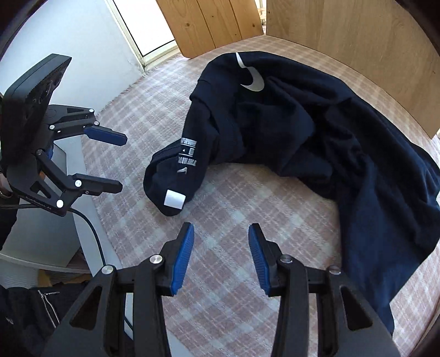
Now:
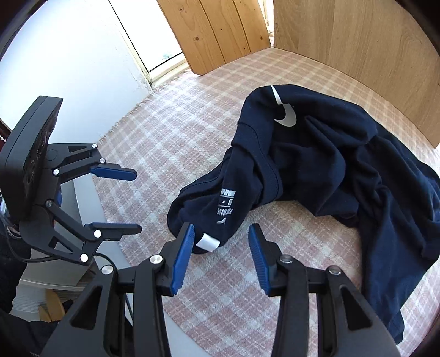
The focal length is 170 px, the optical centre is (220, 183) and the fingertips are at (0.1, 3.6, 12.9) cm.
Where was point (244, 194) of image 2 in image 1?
[203, 144]
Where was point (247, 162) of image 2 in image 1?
[204, 112]
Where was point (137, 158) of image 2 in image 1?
[122, 130]
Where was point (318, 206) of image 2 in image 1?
[280, 164]
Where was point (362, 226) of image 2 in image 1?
[339, 196]
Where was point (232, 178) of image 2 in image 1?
[191, 128]
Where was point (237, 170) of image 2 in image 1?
[195, 120]
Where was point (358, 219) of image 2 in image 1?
[334, 187]
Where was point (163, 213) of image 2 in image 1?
[137, 177]
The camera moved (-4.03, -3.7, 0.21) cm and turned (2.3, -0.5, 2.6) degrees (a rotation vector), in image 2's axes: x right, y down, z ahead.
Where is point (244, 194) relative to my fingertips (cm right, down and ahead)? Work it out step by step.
In image 1: (203, 144)
Lens distortion: small
Without the rotation = (203, 144) rotated by (-2.3, 0.5, -2.6) degrees = (203, 152)
Disparity in y = 152 - 194 = -42 px
Pixels from centre = 152 - 183 = -31 px
Depth = (focal length * move down - pixels from centre * move ahead) / disparity = (170 * (-3.7) - (-31) * 0.21) / (-42) = (-629 - (-6.51)) / (-42) = -622.49 / (-42) = 14.8 cm
Right of the camera = (x - centre x) * depth / focal length = (244 - 220) * 14.8 / 170 = 2.1 cm
Down from the camera = (y - centre y) * depth / focal length = (194 - 183) * 14.8 / 170 = 1.0 cm
Offset = (right, down, depth) - fingertips = (2.1, 1.0, 14.8) - (0.1, 3.6, 12.9) = (2.0, -2.6, 1.9) cm
Would closing now pinch that exact spot? no
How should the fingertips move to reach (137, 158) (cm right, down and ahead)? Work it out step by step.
In image 1: (122, 130)
Lens distortion: too large to triangulate
Estimated depth: about 28.2 cm
Right of the camera: about -15.2 cm
Down from the camera: about -4.6 cm
Offset = (right, down, depth) - fingertips = (-15.2, -4.6, 28.2) - (0.1, 3.6, 12.9) = (-15.3, -8.2, 15.3) cm
Would closing now pinch that exact spot? no
